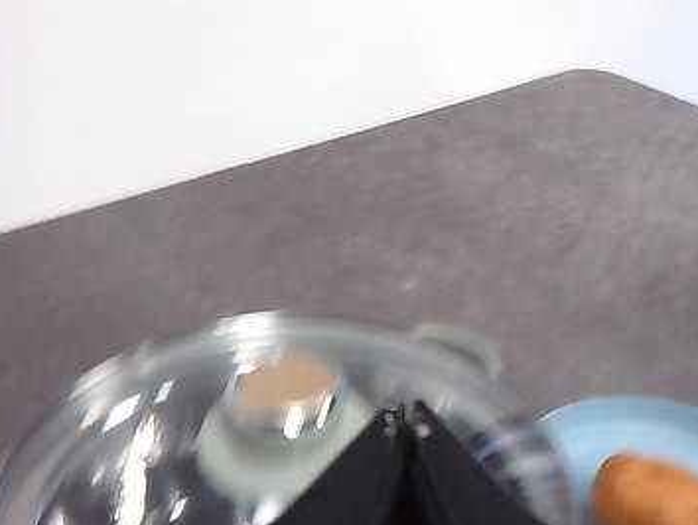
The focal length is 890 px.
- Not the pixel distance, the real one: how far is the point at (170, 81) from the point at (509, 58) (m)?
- 0.488 m
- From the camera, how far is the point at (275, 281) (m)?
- 0.767 m
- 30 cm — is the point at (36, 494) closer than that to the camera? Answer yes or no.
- no
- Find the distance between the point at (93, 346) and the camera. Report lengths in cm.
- 68.9 cm
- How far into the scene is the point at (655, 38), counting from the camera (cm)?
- 134.0 cm
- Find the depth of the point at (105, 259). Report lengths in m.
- 0.792 m
